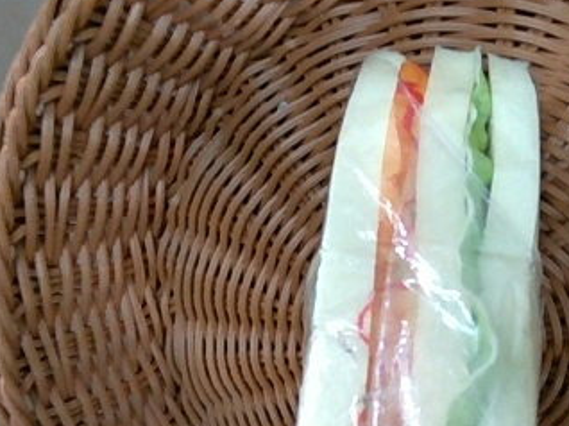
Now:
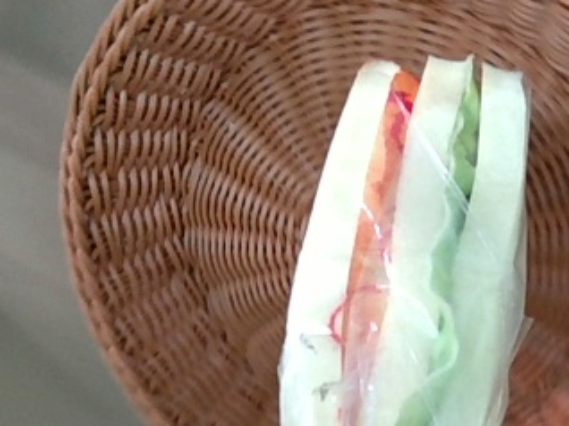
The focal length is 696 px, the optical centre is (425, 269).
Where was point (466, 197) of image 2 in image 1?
moved
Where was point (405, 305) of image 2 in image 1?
moved
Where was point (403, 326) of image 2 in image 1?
moved
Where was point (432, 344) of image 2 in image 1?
moved
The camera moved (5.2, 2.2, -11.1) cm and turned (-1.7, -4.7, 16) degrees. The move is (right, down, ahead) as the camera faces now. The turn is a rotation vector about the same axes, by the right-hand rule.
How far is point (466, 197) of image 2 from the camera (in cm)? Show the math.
Same point in image 1: it moved, so can't triangulate
Depth by eye ≈ 16.0 cm
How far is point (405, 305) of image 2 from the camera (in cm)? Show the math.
Same point in image 1: it moved, so can't triangulate
Depth by eye ≈ 14.6 cm
